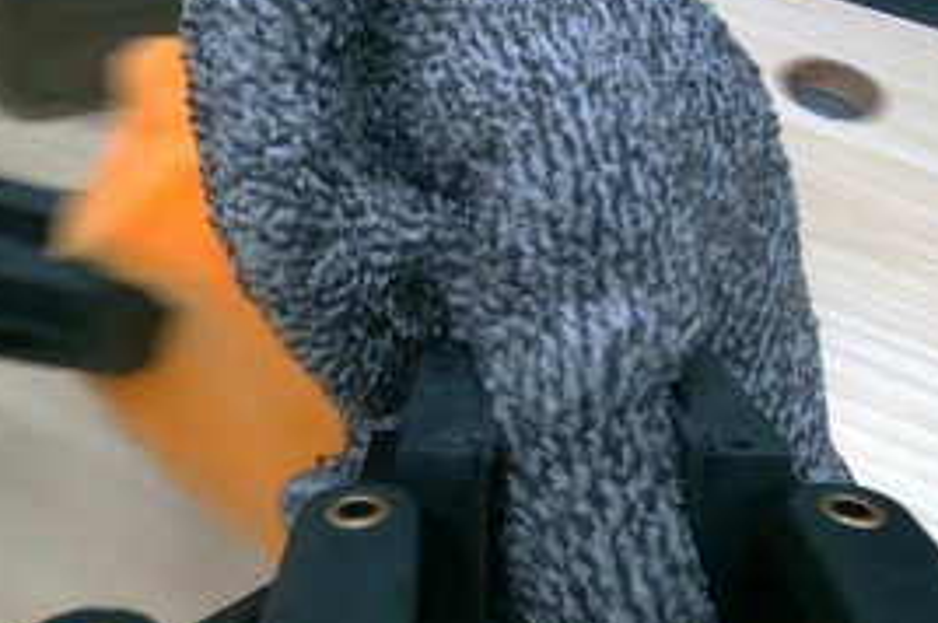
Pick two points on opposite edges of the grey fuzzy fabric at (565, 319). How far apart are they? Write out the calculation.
Actual size ≈ 6.3 cm
Edge pixels: (310, 368), (799, 276)
Size in the image = sqrt((799 - 310)^2 + (368 - 276)^2) = 498 px
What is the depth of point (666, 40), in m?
0.087
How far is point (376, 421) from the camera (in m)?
0.091
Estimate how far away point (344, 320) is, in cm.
8.6
